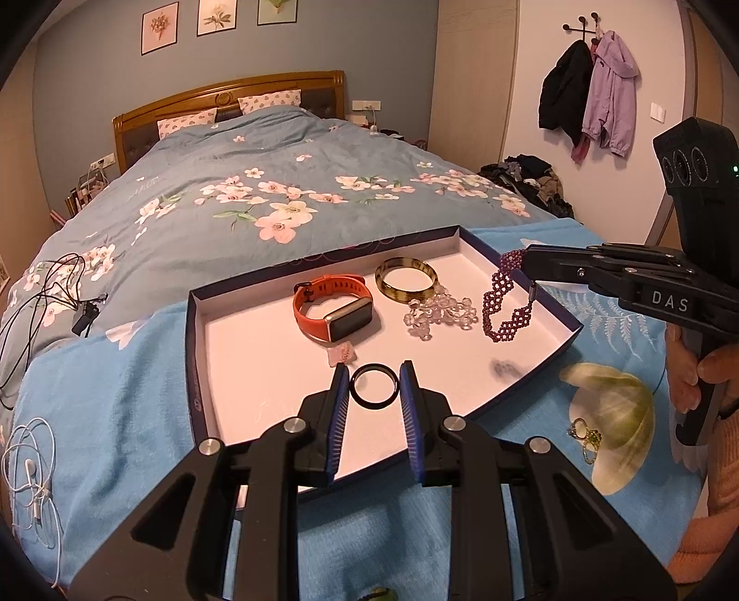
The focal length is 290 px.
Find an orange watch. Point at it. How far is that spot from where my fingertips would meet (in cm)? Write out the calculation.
Where the fingertips would meet: pixel (372, 372), depth ≈ 13.1 cm
Orange watch: pixel (342, 322), depth ≈ 21.1 cm
Ahead = object depth - fingertip depth = 21.1 - 13.1 = 8.0 cm
Right of the fingertips ≈ -2.3 cm
Down from the fingertips ≈ -1.7 cm
Total distance = sqrt(ahead^2 + right^2 + down^2) = sqrt(8.0^2 + (-2.3)^2 + (-1.7)^2) = 8.5 cm
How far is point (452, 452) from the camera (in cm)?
7.0
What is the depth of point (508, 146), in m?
1.617
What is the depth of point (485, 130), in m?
1.736
